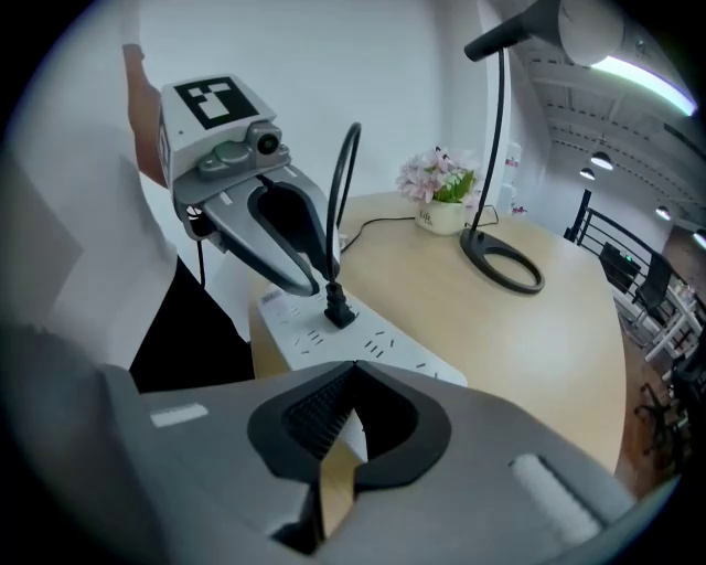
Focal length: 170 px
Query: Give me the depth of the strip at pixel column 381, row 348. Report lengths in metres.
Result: 0.13
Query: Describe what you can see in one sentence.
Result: A gripper with a black-and-white marker is next to a black plug in a white power strip on a light wooden table, with a potted bunch of pink flowers and a black lamp behind, and my own gripper is in the foreground.
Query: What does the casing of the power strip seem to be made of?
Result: White plastic
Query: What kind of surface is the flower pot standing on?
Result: A light wooden tabletop
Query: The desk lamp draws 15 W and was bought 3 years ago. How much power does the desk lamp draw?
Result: 15 W
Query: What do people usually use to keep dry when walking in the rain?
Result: An umbrella or a raincoat
